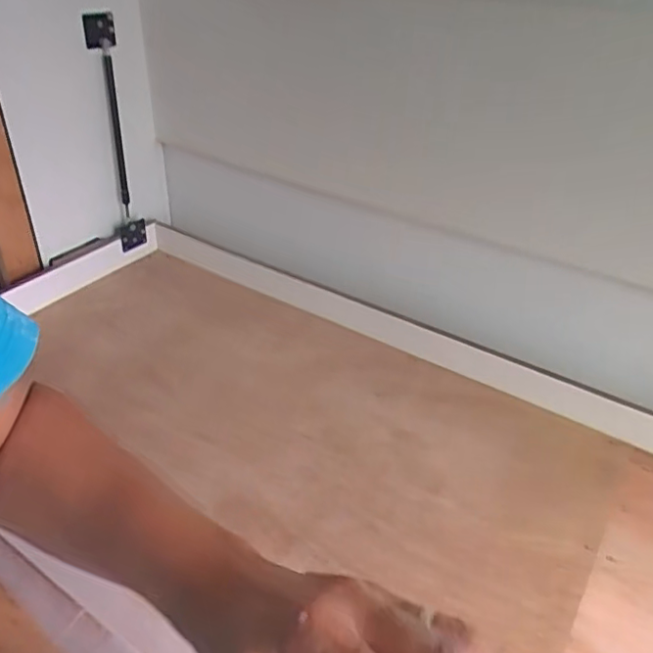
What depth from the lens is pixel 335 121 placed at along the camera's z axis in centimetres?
103.6

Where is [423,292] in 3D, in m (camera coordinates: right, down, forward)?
(0.229, -0.081, 1.410)

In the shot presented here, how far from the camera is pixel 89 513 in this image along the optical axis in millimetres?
350

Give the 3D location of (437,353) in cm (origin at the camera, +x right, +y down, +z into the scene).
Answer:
(23.4, 5.8, 126.2)

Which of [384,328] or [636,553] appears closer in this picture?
[636,553]

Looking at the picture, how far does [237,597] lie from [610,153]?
2.419 feet

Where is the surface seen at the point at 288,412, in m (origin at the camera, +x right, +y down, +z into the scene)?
(-0.073, 0.164, 1.135)

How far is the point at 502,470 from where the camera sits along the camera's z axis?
39.86 inches

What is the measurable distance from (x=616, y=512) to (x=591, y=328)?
41.1cm

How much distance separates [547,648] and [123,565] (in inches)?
26.63

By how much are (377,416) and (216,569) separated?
2.757 ft

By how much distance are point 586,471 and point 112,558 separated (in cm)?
89.6

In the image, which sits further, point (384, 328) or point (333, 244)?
point (333, 244)

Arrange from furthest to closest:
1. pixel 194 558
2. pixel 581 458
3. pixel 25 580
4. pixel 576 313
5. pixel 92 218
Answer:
pixel 92 218 > pixel 576 313 > pixel 581 458 > pixel 25 580 > pixel 194 558

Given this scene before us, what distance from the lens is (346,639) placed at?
0.750 feet

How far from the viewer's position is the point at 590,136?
0.727m

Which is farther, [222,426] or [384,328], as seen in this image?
[384,328]

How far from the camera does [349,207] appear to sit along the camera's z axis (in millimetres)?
1340

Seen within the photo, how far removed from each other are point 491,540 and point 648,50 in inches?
27.14

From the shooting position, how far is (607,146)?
0.759 m

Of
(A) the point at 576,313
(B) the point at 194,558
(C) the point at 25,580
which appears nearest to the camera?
(B) the point at 194,558

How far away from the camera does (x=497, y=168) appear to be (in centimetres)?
93.0

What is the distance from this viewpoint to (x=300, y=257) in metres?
1.544
